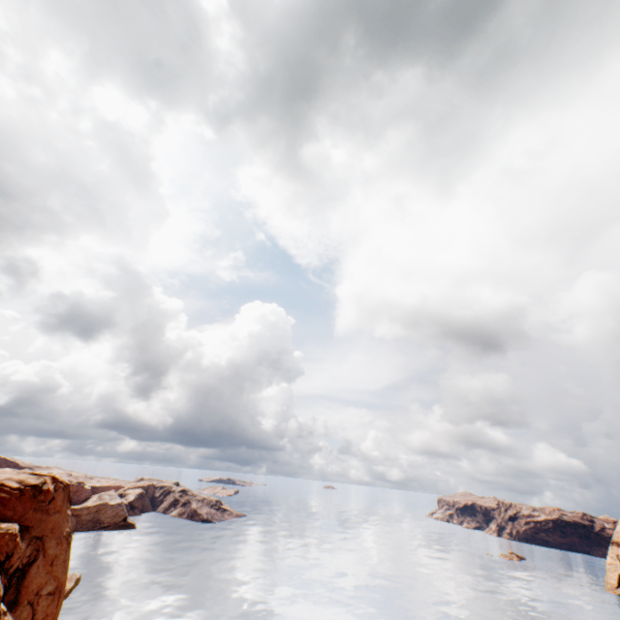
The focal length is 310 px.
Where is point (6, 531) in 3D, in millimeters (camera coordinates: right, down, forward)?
(-31411, 22895, 32062)

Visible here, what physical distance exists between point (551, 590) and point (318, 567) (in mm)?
60143

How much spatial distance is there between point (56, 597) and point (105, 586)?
2771 cm

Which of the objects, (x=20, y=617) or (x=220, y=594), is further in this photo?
(x=220, y=594)

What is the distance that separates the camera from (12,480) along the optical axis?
36.8 meters

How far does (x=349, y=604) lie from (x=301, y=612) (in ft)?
36.6

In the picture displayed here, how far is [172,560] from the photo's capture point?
7431 cm

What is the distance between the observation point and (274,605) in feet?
185

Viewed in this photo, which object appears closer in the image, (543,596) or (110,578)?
(110,578)

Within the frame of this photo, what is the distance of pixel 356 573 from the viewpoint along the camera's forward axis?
77.6m

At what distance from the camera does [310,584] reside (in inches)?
2675

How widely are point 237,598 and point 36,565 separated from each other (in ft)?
124

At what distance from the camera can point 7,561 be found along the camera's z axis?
3125cm

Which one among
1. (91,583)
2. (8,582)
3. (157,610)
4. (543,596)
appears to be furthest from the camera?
(543,596)

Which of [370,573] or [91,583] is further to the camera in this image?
[370,573]

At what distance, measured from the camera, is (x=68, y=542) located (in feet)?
135

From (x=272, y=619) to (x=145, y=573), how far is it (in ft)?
103

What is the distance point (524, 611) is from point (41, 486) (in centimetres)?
9215

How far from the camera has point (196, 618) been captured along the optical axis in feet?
163

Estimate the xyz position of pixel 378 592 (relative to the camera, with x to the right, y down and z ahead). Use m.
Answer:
(14.82, 61.26, 67.25)

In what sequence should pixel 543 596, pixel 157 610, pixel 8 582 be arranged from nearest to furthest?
1. pixel 8 582
2. pixel 157 610
3. pixel 543 596

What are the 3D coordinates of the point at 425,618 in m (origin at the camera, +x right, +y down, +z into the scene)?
(21.40, 57.04, 57.31)

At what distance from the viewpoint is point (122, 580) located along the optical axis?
6062 cm
